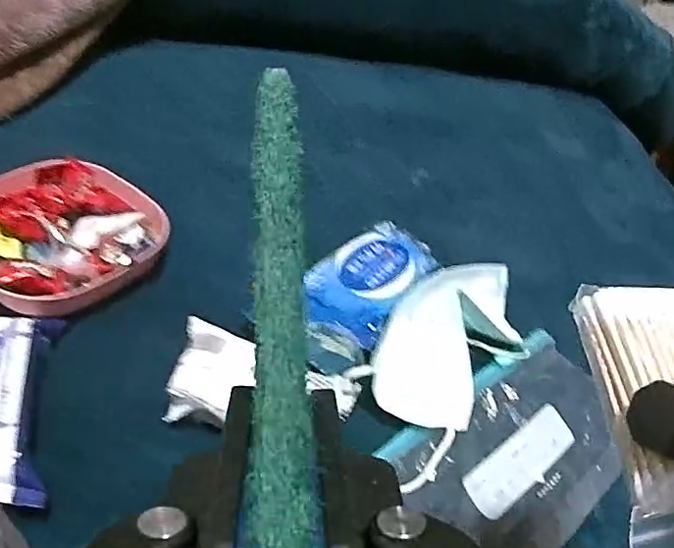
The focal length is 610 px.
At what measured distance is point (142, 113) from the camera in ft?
1.771

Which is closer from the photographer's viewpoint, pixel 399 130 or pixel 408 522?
pixel 408 522

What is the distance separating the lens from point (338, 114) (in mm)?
621

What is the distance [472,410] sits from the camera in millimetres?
368

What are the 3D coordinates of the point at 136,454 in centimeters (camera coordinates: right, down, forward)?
(-10.5, 9.7, 29.8)

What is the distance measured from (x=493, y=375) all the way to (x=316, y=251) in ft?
0.521

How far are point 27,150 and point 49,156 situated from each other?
0.023m

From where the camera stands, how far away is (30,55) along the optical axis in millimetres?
505

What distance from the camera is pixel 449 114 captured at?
2.245 feet

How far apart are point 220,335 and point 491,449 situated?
0.176 meters

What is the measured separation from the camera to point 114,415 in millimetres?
311

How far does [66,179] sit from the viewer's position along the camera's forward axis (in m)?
0.406

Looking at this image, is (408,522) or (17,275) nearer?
(408,522)

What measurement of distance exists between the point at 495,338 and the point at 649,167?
0.491 m

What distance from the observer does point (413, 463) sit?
1.085 ft

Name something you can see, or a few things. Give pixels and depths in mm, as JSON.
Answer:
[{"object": "bed", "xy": [491, 150], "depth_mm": 642}]

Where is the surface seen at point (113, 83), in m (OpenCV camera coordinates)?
(-0.228, -0.195, 0.568)

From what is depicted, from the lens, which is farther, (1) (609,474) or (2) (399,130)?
(2) (399,130)
